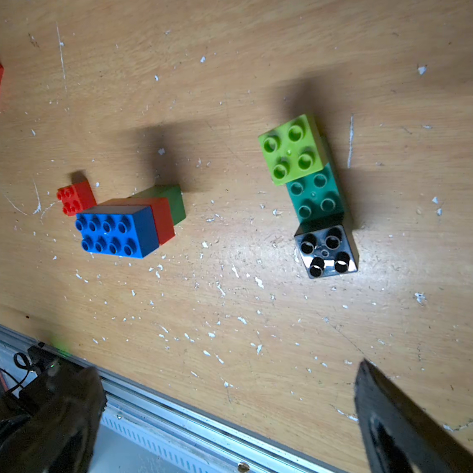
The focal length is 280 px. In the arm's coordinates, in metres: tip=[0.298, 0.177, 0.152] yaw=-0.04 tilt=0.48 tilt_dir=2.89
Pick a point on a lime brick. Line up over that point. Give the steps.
Lime brick: pixel (293, 145)
Spot straight below the gripper: (296, 249)
Gap right in the image ≈ -0.008 m
Gap up in the image ≈ 0.060 m
Image right, in the arm's axes = (cos(yaw), sin(yaw)) = (cos(-0.04), sin(-0.04)) = (0.999, -0.040)
Image up, in the arm's axes = (-sin(yaw), cos(yaw)) = (0.040, 0.999)
Move = gap right × image right + gap up × image up = -0.008 × (0.999, -0.040) + 0.060 × (0.040, 0.999) = (-0.006, 0.060) m
Goal = tip + move = (0.298, 0.177) + (-0.006, 0.060) = (0.292, 0.237) m
Distance to move = √((-0.006)² + 0.060²) = 0.060 m
Lined up to begin with (within 0.02 m)? 0.060 ≥ 0.02, so no
